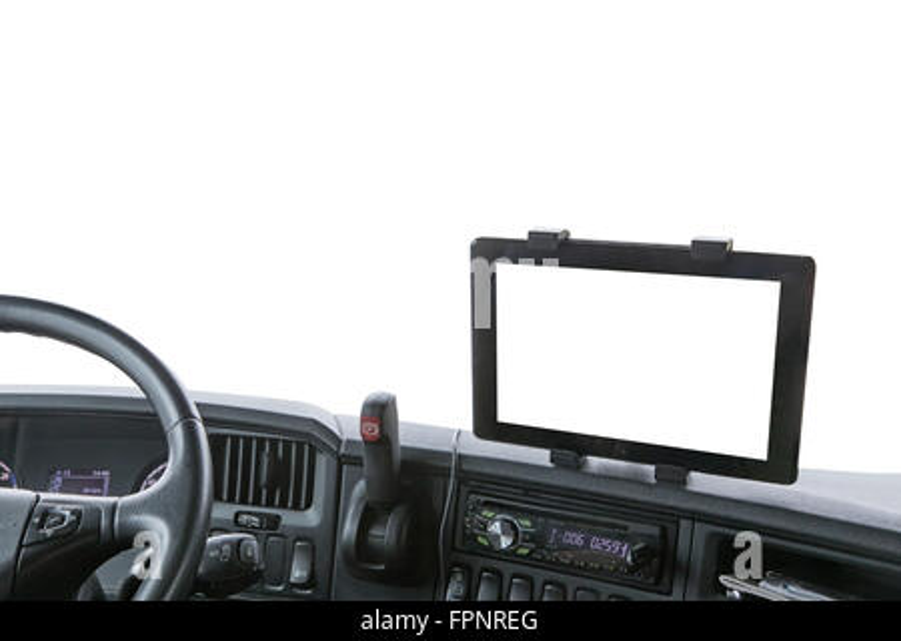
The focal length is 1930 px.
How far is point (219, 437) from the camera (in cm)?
176.4
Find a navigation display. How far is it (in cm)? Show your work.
Location: (643, 351)
Opposite edges: (475, 327), (803, 379)
Size in pixels = √((803 − 475)² + (379 − 327)²) = 332 px
Actual size ≈ 26.8 cm
Depth = focal length × actual size / size in pixels = 1930 × 26.8 / 332 = 155.8 cm
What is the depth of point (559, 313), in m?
1.58
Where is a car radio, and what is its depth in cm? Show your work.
Location: (565, 539)
Opposite edges: (463, 521), (661, 557)
Size in pixels = √((661 − 463)² + (557 − 521)²) = 201 px
Actual size ≈ 17.0 cm
Depth = focal length × actual size / size in pixels = 1930 × 17.0 / 201 = 163.2 cm
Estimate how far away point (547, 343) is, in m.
1.60
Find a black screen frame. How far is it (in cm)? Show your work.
Location: (651, 263)
Opposite edges: (471, 319), (803, 371)
Size in pixels = √((803 − 471)² + (371 − 319)²) = 336 px
Actual size ≈ 26.6 cm
Depth = focal length × actual size / size in pixels = 1930 × 26.6 / 336 = 152.8 cm
